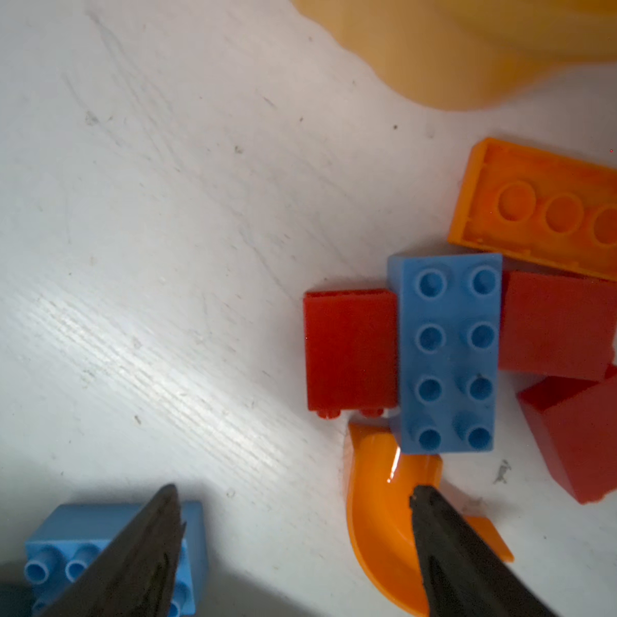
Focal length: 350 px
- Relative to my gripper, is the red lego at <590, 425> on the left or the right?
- Should be right.
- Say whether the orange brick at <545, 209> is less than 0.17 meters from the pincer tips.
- yes
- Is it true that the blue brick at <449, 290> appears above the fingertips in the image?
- Yes.
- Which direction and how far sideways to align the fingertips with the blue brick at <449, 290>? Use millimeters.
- Approximately 52 millimeters to the right.
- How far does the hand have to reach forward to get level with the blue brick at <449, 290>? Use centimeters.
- The blue brick at <449, 290> is 3.8 centimeters ahead.
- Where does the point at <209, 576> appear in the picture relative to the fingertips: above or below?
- The point at <209, 576> appears below the fingertips in the picture.
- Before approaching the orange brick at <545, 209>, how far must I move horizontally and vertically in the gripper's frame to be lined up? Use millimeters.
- Shift 84 millimeters to the right and 63 millimeters up.
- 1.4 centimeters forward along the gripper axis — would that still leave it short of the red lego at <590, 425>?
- yes
